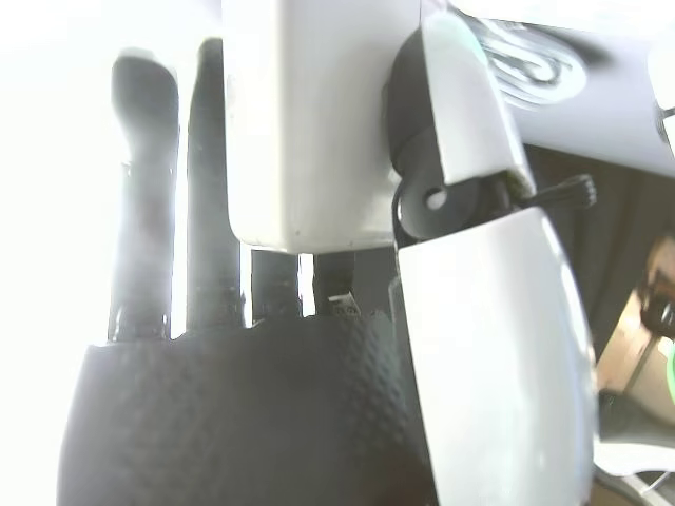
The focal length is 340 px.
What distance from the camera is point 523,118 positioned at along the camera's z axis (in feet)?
1.70

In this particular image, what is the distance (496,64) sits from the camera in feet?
1.06
